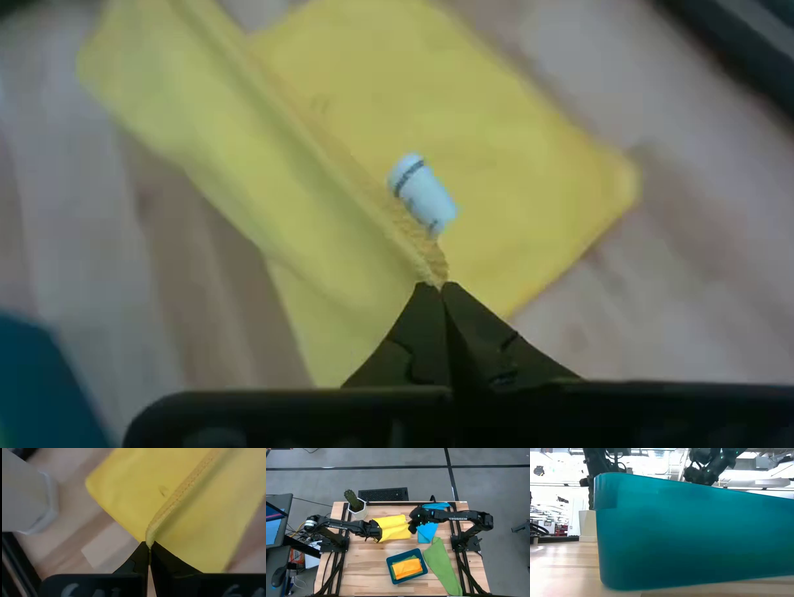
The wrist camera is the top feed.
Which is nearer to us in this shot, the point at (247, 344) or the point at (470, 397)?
point at (470, 397)
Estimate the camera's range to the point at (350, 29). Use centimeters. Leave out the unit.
33.7
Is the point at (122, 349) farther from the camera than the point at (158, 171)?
no
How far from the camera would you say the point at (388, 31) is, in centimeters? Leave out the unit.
33.0
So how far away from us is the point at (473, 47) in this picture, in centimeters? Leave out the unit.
31.2
